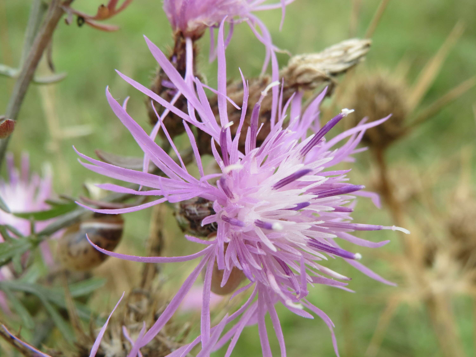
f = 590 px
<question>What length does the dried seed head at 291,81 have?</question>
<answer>3.1cm</answer>
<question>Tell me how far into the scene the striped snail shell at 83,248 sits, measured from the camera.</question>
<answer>8.9cm</answer>
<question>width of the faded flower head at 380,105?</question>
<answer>1.3cm</answer>
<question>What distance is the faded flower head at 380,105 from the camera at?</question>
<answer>14.6cm</answer>
